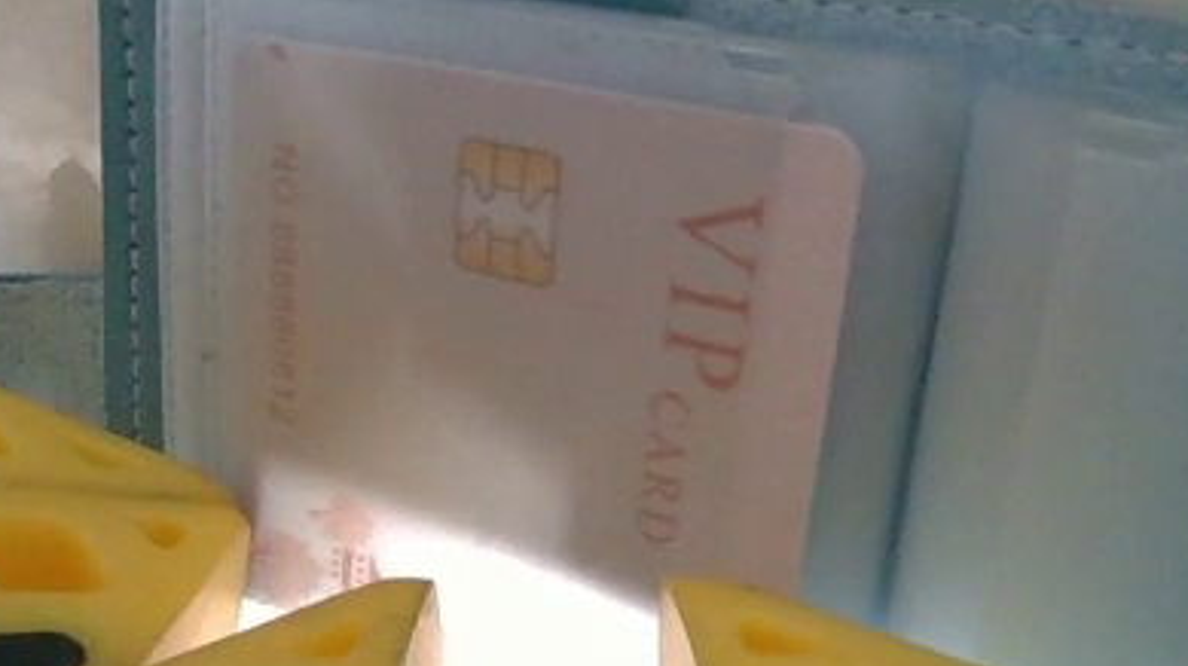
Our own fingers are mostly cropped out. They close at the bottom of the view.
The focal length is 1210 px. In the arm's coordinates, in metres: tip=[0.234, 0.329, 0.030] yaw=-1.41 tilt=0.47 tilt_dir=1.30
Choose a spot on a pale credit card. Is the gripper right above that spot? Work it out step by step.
Pale credit card: at (532, 313)
Where the gripper would land: (598, 571)
Error right in the image ≈ -0.006 m
Error up in the image ≈ 0.022 m
Image right, in the arm's axes = (cos(yaw), sin(yaw)) = (cos(-1.41), sin(-1.41)) = (0.160, -0.987)
Image up, in the arm's axes = (-sin(yaw), cos(yaw)) = (0.987, 0.160)
Move = error right × image right + error up × image up = -0.006 × (0.160, -0.987) + 0.022 × (0.987, 0.160) = (0.021, 0.009) m
Target = tip + move = (0.234, 0.329) + (0.021, 0.009) = (0.255, 0.338) m
Length of the move = √(0.021² + 0.009²) = 0.023 m
Lined up (within 0.02 m)? 0.023 ≥ 0.02, so no
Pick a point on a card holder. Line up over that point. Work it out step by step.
Card holder: at (1186, 276)
Where the gripper would land: (598, 571)
Error right in the image ≈ 0.041 m
Error up in the image ≈ 0.030 m
Image right, in the arm's axes = (cos(yaw), sin(yaw)) = (cos(-1.41), sin(-1.41)) = (0.160, -0.987)
Image up, in the arm's axes = (-sin(yaw), cos(yaw)) = (0.987, 0.160)
Move = error right × image right + error up × image up = 0.041 × (0.160, -0.987) + 0.030 × (0.987, 0.160) = (0.036, -0.036) m
Target = tip + move = (0.234, 0.329) + (0.036, -0.036) = (0.270, 0.293) m
Length of the move = √(0.036² + (-0.036)²) = 0.051 m
Already lined up (within 0.02 m)? 0.051 ≥ 0.02, so no
